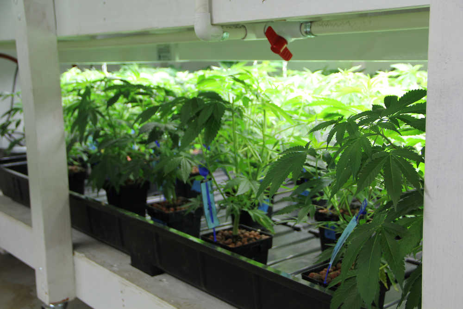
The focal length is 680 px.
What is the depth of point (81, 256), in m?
1.444
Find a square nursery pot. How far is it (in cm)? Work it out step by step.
Location: (248, 248)
Edge pixels: (201, 237), (269, 248)
Span in pixels = sqrt((269 - 201)**2 + (248 - 237)**2) = 69 px
Actual span ~ 13.6 cm
Distance from the camera = focal length * actual span / span in pixels = 680 * 13.6 / 69 = 134.0 cm
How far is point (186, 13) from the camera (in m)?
1.060
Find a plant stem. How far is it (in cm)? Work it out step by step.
Location: (234, 137)
Edge pixels: (232, 101), (236, 175)
Span in pixels = sqrt((236 - 232)**2 + (175 - 101)**2) = 74 px
Actual span ~ 14.8 cm
Distance from the camera = focal length * actual span / span in pixels = 680 * 14.8 / 74 = 136.0 cm
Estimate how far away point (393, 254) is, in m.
0.840
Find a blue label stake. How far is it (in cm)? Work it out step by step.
Location: (345, 236)
Edge pixels: (323, 282), (366, 198)
Span in pixels = sqrt((366 - 323)**2 + (282 - 198)**2) = 94 px
Actual span ~ 13.7 cm
Distance from the camera = focal length * actual span / span in pixels = 680 * 13.7 / 94 = 99.1 cm
